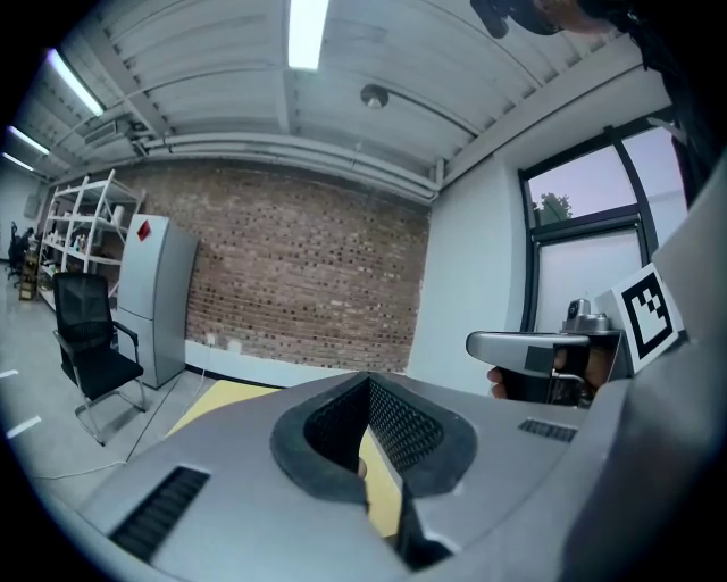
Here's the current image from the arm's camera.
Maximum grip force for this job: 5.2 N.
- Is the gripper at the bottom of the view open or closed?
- The gripper looks partly open, with its jaws meeting or nearly meeting at the far end.
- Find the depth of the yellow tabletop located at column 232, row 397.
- 0.46 m
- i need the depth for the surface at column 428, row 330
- 1.75 m
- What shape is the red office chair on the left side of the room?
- The chair is black, not red.
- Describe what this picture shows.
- A fisheye view past a grey gripper shows a room with a brick wall, a tall fridge-like cabinet, a black chair, white shelving, a window, and a hand holding another device with a black-and-white marker nearby.
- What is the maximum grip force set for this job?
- The maximum grip force is 5.2 N.
